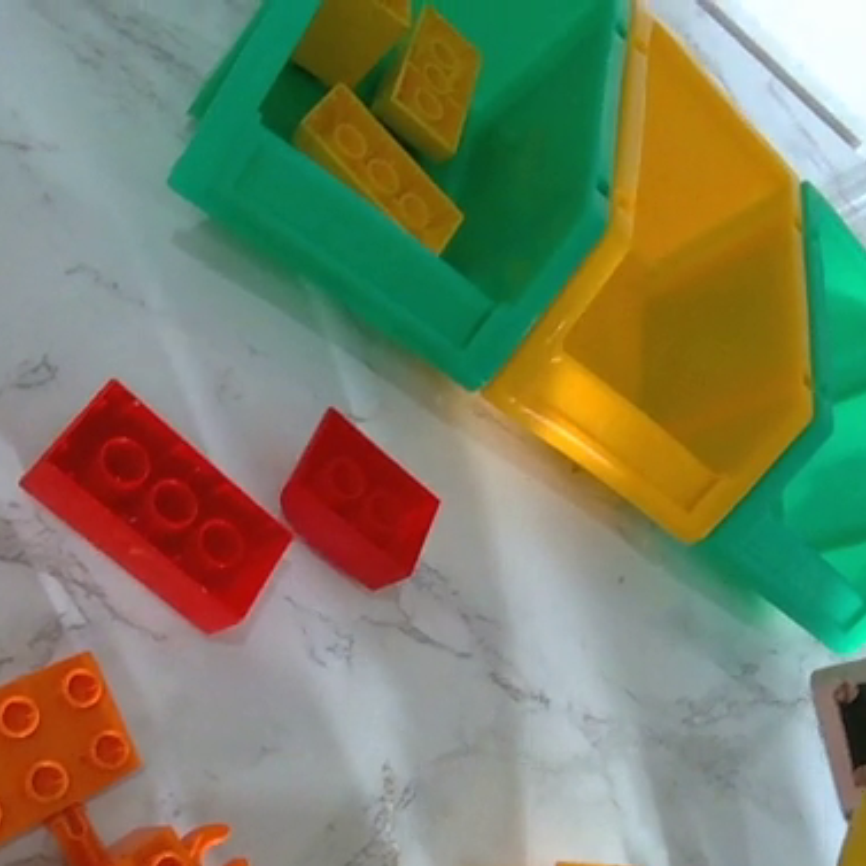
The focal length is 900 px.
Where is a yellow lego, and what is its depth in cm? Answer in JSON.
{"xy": [341, 136], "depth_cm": 30.9}
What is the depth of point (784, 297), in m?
0.373
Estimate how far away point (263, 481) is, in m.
0.276
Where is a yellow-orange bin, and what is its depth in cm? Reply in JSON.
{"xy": [662, 373], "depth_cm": 40.9}
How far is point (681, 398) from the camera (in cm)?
39.2
